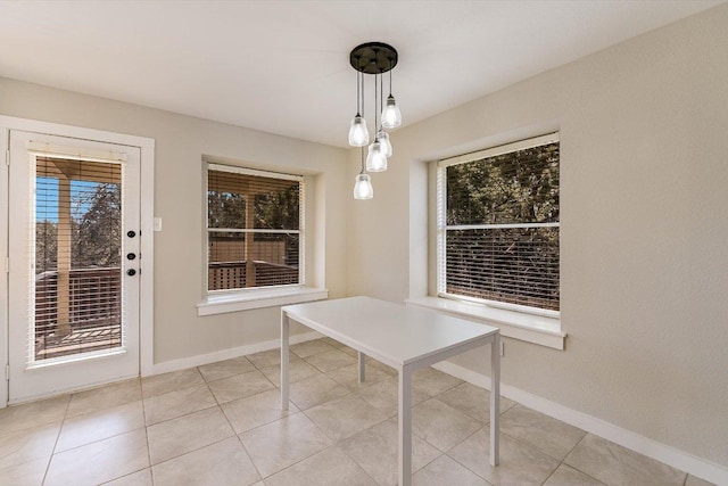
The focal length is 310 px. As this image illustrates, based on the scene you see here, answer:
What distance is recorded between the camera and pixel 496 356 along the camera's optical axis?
5.60 ft

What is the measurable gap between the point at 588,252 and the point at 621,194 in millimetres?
394

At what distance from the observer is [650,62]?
178cm

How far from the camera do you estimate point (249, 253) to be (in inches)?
146

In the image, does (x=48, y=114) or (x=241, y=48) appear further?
(x=48, y=114)

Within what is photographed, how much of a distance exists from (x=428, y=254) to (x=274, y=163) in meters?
1.98

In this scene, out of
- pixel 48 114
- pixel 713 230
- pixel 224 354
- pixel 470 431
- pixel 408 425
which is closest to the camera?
pixel 408 425

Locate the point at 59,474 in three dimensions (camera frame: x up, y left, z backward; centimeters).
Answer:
(-121, 160, -165)

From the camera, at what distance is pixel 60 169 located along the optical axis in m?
2.48

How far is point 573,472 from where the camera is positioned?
1.67m

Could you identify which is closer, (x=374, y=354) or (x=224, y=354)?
(x=374, y=354)

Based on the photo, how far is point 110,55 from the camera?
2.02 m

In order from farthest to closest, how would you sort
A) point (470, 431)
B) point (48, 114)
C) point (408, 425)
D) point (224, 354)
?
point (224, 354)
point (48, 114)
point (470, 431)
point (408, 425)

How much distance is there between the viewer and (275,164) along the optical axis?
3.54m

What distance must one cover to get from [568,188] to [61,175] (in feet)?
12.5

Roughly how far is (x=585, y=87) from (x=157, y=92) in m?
3.15

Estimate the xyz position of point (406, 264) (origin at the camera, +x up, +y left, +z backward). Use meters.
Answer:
(-0.23, -0.45, -3.27)

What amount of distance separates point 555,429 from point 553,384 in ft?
0.93

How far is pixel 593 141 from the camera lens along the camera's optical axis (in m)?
2.00

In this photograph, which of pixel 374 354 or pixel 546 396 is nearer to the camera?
pixel 374 354

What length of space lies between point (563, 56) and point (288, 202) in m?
3.07

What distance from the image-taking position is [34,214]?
2.39 metres

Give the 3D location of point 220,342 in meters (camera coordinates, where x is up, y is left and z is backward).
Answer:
(-1.02, 1.48, -3.23)
